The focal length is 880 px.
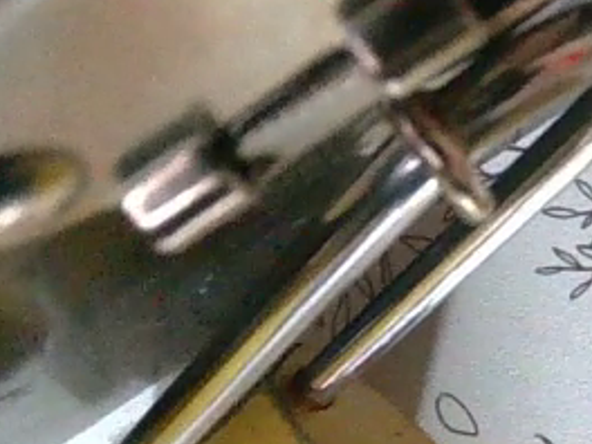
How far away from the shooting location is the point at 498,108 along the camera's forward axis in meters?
0.067

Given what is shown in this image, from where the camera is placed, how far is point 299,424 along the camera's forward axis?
87 mm

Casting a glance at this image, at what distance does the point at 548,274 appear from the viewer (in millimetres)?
98

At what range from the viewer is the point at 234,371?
0.271ft

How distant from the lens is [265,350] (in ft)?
0.266

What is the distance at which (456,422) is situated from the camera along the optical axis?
0.338ft

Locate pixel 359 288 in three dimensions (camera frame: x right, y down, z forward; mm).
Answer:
(8, 8, 106)

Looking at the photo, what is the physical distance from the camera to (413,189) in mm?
71

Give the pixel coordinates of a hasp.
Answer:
[176,63]

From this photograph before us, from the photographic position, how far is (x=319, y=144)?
0.065m

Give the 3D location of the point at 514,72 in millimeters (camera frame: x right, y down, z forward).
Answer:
(17, -11, 65)
